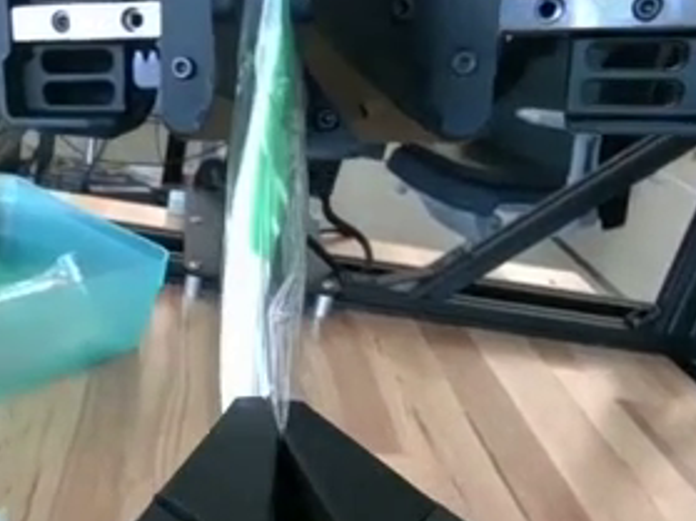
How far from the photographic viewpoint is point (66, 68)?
22.6 cm

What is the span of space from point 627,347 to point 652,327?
26 mm

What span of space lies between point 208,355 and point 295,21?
437mm

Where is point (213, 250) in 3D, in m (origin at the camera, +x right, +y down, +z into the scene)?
(-0.113, -0.008, 0.666)

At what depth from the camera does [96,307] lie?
1.640ft

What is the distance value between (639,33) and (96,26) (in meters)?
0.135

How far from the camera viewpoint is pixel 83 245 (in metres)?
0.561

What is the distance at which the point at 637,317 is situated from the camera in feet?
2.466

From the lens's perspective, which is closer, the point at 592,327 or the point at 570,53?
the point at 570,53

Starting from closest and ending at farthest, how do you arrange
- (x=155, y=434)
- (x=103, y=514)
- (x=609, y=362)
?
(x=103, y=514) < (x=155, y=434) < (x=609, y=362)

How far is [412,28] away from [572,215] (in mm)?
530

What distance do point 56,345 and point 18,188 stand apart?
0.591 ft

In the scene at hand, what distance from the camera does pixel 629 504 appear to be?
51.0cm

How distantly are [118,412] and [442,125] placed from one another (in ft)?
1.082

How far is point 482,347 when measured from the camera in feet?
2.227

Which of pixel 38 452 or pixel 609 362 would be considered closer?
pixel 38 452

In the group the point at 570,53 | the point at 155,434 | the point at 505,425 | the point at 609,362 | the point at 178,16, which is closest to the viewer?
the point at 178,16

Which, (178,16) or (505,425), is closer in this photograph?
(178,16)

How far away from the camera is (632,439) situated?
1.940 ft

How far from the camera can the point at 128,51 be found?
0.720 feet

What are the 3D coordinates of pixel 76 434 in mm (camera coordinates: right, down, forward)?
(-151, 97, 428)

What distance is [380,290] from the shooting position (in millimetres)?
687

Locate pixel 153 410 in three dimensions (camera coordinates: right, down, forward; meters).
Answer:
(-0.117, 0.090, 0.470)
